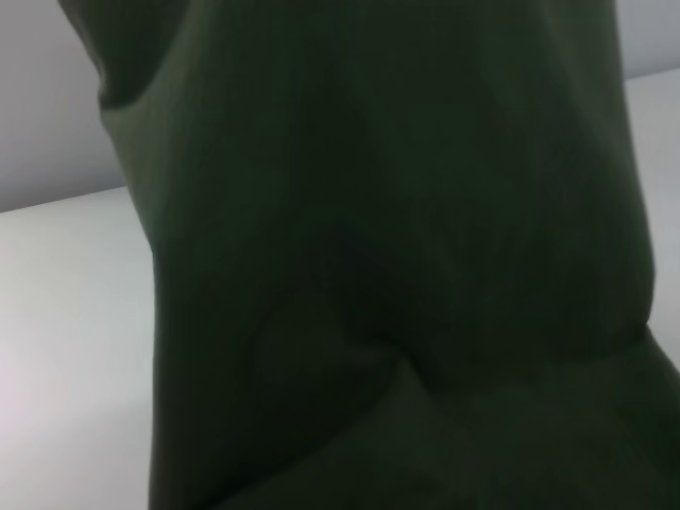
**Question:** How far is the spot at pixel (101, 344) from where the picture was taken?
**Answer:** 40.1 cm

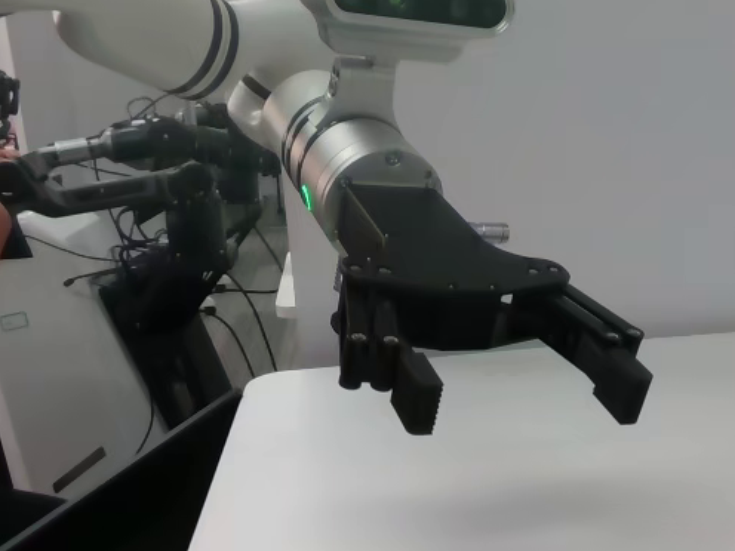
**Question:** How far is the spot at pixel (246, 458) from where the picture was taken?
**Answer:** 60.4 cm

